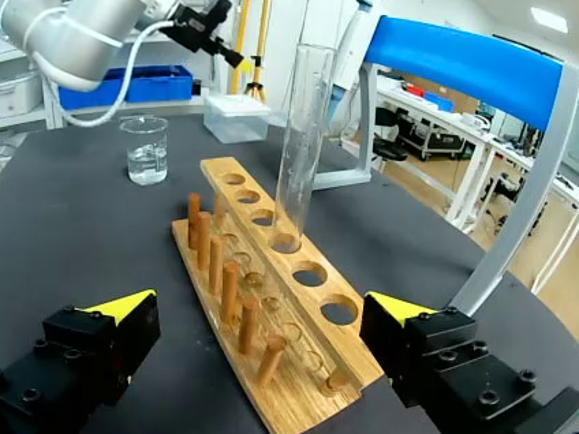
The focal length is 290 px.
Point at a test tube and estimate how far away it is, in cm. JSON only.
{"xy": [313, 67], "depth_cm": 13.2}
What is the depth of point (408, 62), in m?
0.260
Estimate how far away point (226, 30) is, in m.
1.961
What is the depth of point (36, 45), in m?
0.241
